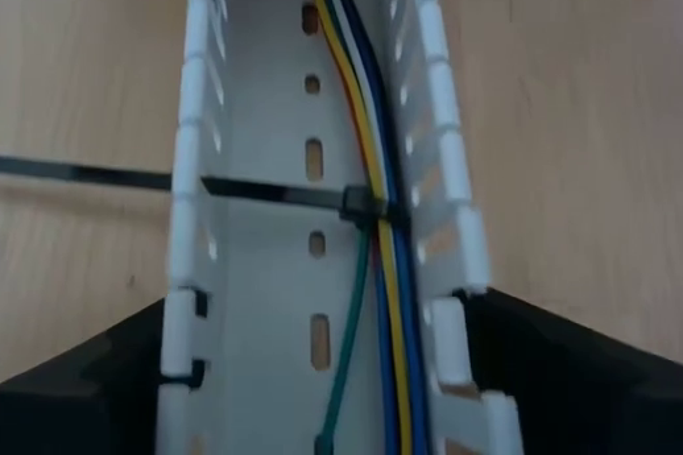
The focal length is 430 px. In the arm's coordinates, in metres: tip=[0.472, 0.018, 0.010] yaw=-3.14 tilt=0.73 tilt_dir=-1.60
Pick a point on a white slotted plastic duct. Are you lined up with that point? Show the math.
White slotted plastic duct: pixel (251, 118)
Where the gripper would land if it went straight down: (335, 299)
Offset right in the picture ≈ -0.025 m
Offset up in the picture ≈ 0.053 m
Picture right, in the arm's axes = (cos(yaw), sin(yaw)) = (cos(-3.14), sin(-3.14)) = (-1.000, -0.002)
Picture up, in the arm's axes = (-sin(yaw), cos(yaw)) = (0.002, -1.000)
Move = offset right · picture right + offset up · picture up = -0.025 · (-1.000, -0.002) + 0.053 · (0.002, -1.000) = (0.025, -0.053) m
New position = tip + move = (0.472, 0.018) + (0.025, -0.053) = (0.497, -0.035) m
Length of the move = √(0.025² + (-0.053)²) = 0.059 m
Lined up (within 0.02 m)? 0.059 ≥ 0.02, so no
